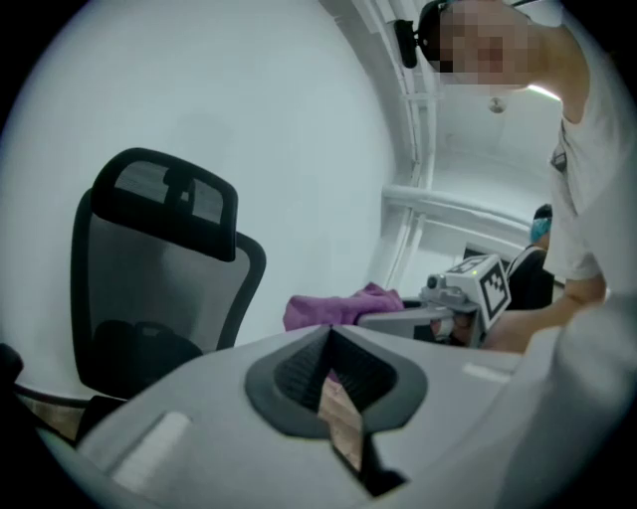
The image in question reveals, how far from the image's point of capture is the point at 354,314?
15.8cm

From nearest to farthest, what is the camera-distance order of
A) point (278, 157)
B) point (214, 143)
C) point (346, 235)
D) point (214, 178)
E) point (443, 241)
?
point (214, 178), point (214, 143), point (278, 157), point (346, 235), point (443, 241)

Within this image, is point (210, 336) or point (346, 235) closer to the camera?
point (210, 336)

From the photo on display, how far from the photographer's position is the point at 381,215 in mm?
2023

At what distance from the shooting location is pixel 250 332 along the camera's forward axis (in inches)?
33.71

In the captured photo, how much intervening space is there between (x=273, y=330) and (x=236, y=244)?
2.951 feet

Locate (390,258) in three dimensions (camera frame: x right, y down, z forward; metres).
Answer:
(0.989, 0.090, 2.021)

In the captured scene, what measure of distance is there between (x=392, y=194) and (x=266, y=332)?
2.070m

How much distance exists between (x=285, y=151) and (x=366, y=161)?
1.013m

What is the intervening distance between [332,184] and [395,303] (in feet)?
3.587

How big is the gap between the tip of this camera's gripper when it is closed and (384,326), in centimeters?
6.5

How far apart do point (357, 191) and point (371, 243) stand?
32.77 inches

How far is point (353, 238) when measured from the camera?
1.554 meters

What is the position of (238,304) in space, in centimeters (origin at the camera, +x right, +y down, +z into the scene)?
(-22.6, 14.2, 36.4)

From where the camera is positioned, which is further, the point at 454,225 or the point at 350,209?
the point at 454,225

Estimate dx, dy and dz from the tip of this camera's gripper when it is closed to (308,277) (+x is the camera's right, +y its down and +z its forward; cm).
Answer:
(-11.5, 14.7, 105.9)

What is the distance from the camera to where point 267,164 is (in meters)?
0.648

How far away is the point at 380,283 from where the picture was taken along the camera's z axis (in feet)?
6.832

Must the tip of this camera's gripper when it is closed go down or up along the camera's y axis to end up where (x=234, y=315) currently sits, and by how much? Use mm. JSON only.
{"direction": "down", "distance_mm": 118}

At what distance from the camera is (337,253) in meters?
1.397

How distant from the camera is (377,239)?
2.153 metres

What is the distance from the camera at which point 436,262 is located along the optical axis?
1.811 m

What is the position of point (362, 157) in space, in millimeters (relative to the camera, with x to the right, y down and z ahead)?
(402, -931, 1283)

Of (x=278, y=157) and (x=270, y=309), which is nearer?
(x=278, y=157)

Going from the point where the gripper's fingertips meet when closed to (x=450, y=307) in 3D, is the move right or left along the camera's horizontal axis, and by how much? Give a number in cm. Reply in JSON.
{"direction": "right", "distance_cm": 14.1}

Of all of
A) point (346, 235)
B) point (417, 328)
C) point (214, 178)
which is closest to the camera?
point (417, 328)

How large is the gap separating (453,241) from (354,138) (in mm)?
1902
